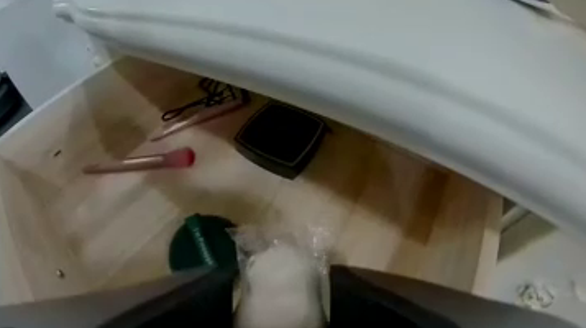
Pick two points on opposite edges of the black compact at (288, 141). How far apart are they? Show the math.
Physical size ≈ 6.9 cm
Endpoints: (246, 120), (314, 154)
Apparent size = √((314 - 246)² + (154 - 120)²) = 76 px
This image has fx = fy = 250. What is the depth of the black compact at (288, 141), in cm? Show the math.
Distance from the camera = focal length × physical size / apparent size = 250 × 6.9 / 76 = 22.7 cm
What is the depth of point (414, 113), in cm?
6.9
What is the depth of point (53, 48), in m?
0.580
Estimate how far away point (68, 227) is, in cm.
17.0
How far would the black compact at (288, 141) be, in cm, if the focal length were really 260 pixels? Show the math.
Distance from the camera = focal length × physical size / apparent size = 260 × 6.9 / 76 = 23.6 cm
